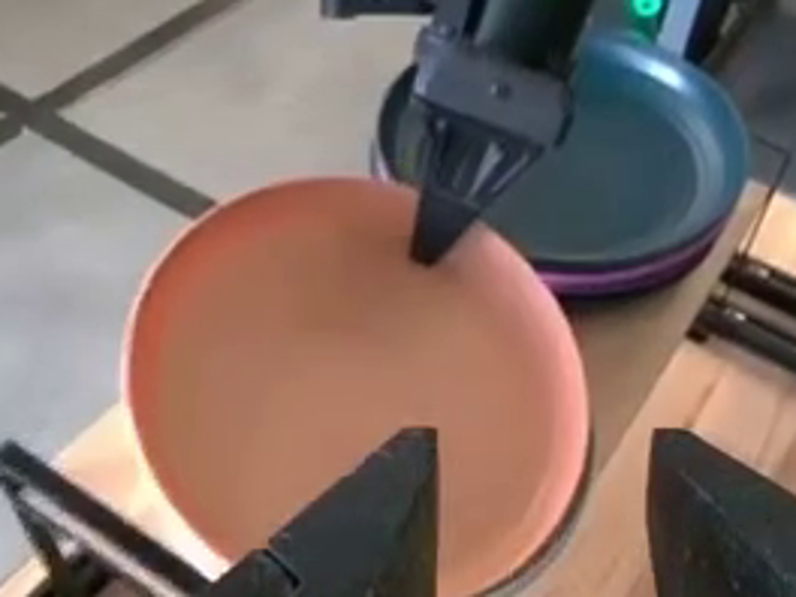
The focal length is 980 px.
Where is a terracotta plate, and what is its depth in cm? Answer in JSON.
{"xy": [357, 369], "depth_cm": 43.3}
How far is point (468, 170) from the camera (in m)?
0.412
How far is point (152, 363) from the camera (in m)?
0.383
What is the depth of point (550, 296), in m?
0.440
